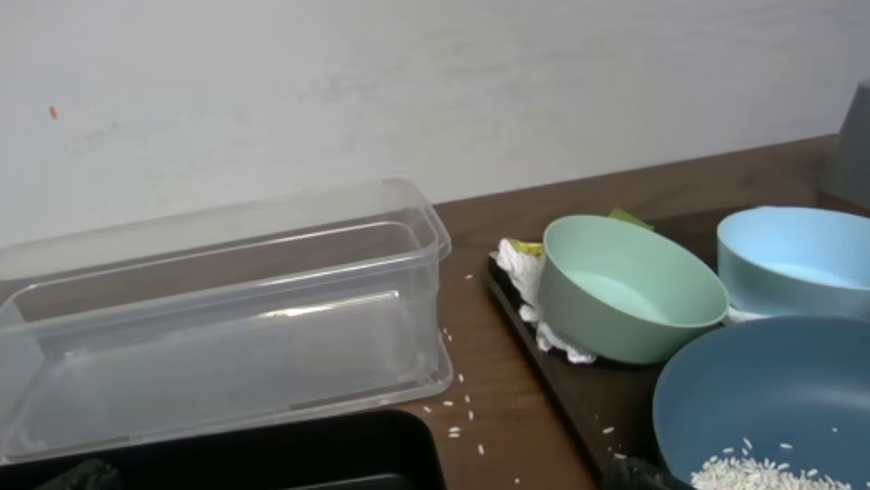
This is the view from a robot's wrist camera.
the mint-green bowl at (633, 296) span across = 10.8 cm
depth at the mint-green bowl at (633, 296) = 39.2 cm
